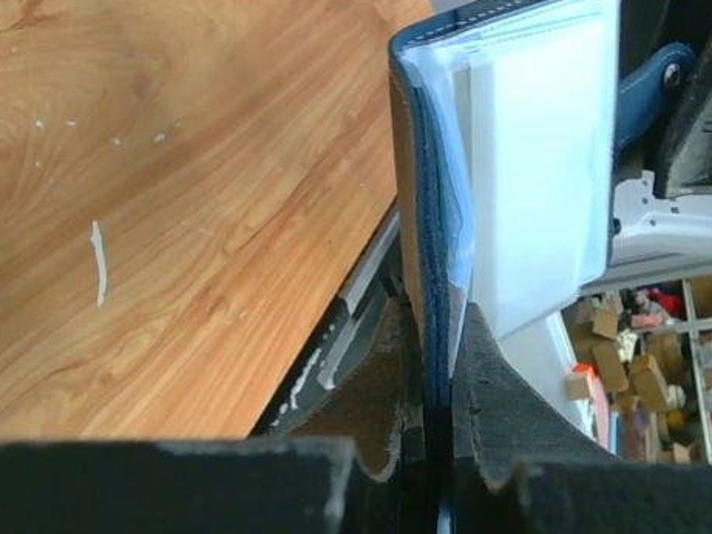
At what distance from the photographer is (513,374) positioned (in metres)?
0.099

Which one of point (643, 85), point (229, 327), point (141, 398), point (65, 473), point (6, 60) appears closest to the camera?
point (65, 473)

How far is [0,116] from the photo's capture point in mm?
252

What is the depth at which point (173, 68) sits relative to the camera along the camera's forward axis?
0.334 m

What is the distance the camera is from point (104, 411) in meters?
0.267

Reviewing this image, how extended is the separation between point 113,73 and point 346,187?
0.637 feet

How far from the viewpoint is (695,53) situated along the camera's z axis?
0.234m

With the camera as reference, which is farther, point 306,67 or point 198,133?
point 306,67

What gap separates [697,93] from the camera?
0.708ft

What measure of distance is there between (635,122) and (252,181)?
0.216m

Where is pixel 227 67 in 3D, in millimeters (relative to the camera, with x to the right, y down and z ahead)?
(-69, -110, 373)

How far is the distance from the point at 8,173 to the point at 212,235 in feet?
0.337

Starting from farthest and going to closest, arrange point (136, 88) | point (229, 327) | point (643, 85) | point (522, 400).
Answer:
point (229, 327) > point (136, 88) > point (643, 85) > point (522, 400)

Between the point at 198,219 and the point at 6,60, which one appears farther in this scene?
the point at 198,219

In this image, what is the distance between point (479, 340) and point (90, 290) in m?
0.200

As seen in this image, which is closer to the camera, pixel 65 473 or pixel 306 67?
pixel 65 473

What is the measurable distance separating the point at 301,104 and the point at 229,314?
6.39 inches

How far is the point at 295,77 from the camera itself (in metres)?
0.432

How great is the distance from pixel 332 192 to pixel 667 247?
11.26 inches

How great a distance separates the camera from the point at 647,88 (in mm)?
217

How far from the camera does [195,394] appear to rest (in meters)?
0.309

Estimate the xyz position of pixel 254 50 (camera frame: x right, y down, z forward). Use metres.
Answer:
(-0.059, -0.128, 0.398)

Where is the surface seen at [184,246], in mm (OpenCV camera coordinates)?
(-78, -10, 320)
